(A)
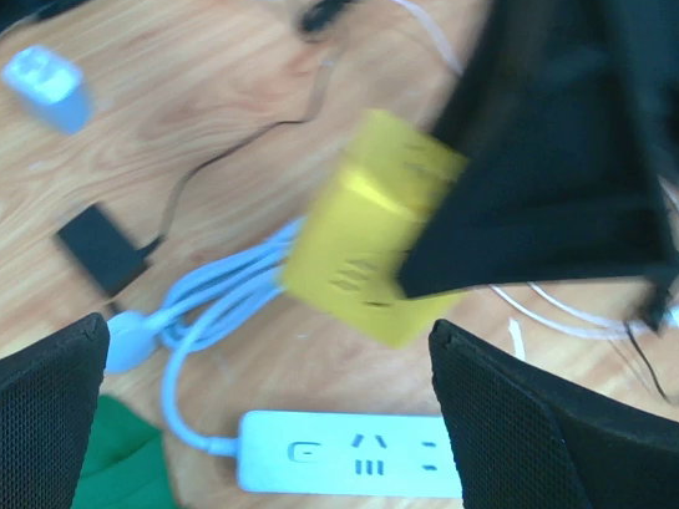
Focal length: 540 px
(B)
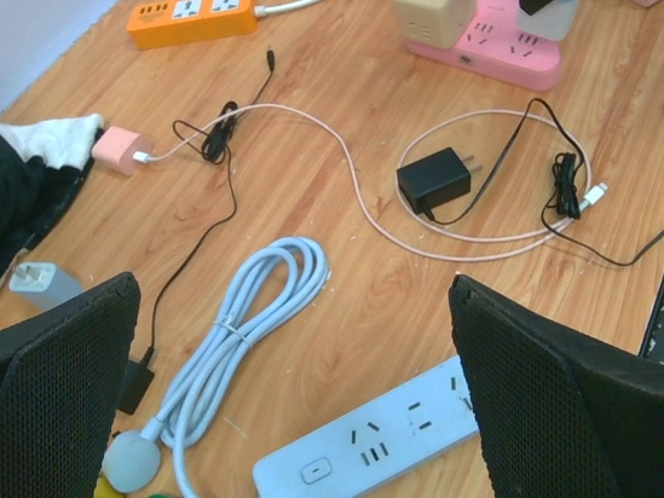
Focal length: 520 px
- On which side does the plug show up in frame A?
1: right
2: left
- 2
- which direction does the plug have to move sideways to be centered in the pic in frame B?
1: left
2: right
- 1
